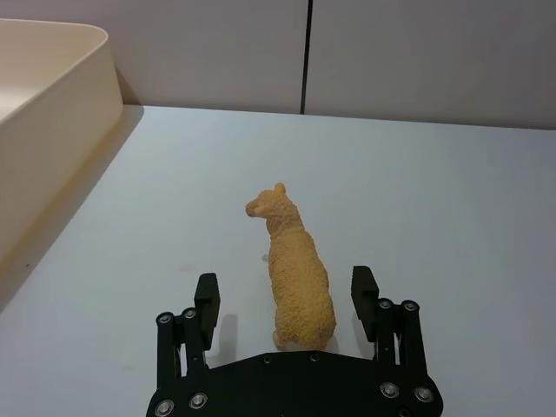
The surface at column 522, row 335 lies at roughly 0.201 meters from the camera.
Judging by eye, the surface at column 390, row 221 is 0.269 meters from the camera.
In this image, the depth of the surface at column 125, row 44 is roughly 0.347 meters.
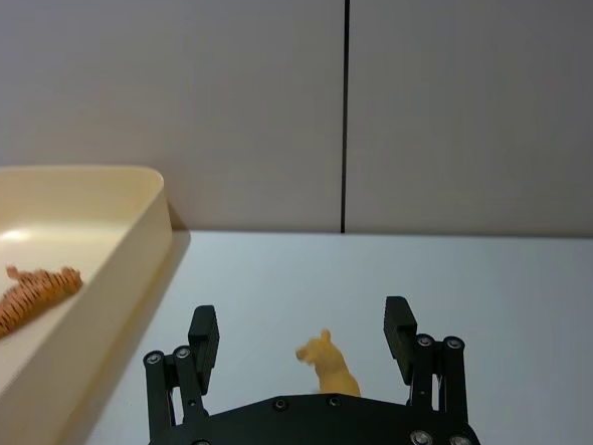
The small yellow toy animal at column 328, row 368 lies at roughly 0.235 meters from the camera.
Judging by eye, the surface at column 227, row 86 is 0.377 meters from the camera.
In this image, the depth of the surface at column 566, row 100 is roughly 0.365 meters.
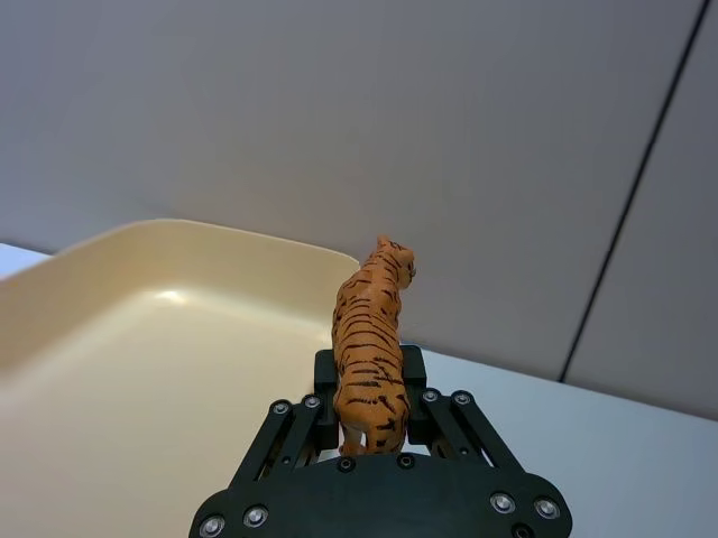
The tiger at column 373, row 335 lies at roughly 0.158 meters from the camera.
Judging by eye, the surface at column 502, row 95 is 0.312 meters from the camera.
In this image, the depth of the surface at column 333, row 488 is roughly 0.108 meters.
